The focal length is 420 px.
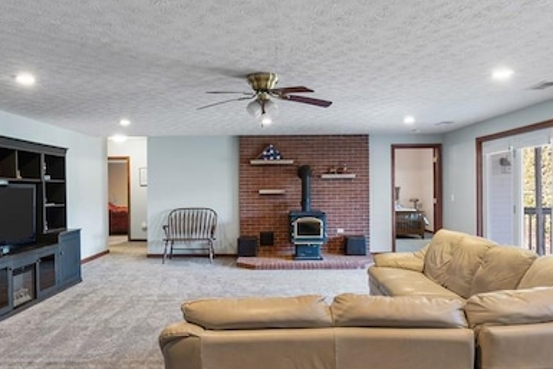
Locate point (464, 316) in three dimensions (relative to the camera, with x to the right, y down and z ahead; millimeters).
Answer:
(805, 568, 1822)

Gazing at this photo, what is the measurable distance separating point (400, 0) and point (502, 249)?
222 cm

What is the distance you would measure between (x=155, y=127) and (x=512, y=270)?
511cm

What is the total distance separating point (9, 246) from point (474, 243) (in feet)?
15.8

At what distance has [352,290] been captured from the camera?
5275mm

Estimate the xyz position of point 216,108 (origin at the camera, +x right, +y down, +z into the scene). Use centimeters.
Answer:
(-74, -92, 501)

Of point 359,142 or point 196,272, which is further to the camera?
point 359,142

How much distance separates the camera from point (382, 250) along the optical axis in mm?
8029

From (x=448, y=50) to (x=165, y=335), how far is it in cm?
268

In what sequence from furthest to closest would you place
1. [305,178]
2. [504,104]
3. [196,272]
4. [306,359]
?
[305,178], [196,272], [504,104], [306,359]

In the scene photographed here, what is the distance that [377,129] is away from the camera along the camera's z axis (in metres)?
7.29

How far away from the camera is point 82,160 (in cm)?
708

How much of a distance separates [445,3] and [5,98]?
4253 mm

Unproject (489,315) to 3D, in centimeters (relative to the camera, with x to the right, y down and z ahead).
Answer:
(89, 55, 178)

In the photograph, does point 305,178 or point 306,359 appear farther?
point 305,178

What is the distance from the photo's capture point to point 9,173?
4.62 meters

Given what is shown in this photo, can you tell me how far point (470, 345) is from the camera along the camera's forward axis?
172 centimetres

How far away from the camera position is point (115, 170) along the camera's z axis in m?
11.5

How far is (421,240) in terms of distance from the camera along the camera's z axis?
917cm

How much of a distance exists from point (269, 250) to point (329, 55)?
5044mm

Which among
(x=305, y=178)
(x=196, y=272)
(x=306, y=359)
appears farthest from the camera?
(x=305, y=178)

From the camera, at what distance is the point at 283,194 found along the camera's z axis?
25.4ft
